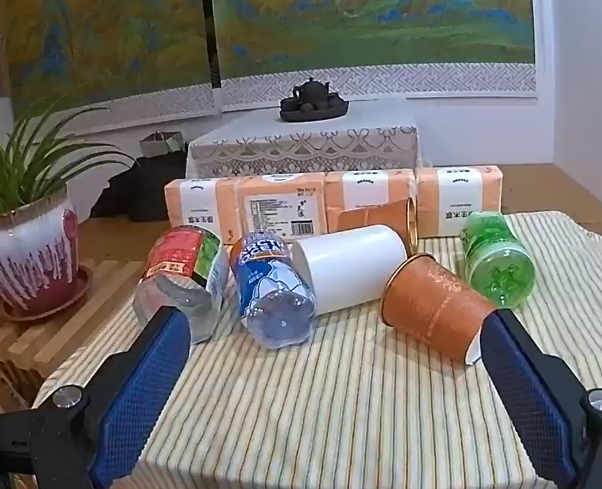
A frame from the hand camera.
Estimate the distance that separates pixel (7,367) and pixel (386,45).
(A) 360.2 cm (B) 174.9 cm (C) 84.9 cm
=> (B)
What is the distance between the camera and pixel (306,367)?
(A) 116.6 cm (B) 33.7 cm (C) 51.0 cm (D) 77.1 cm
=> (B)
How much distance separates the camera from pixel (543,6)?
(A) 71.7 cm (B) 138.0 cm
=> (B)
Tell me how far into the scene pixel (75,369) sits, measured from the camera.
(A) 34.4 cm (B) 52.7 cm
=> (A)
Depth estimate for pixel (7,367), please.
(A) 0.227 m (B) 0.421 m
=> (B)
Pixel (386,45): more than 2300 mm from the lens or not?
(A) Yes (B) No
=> (B)
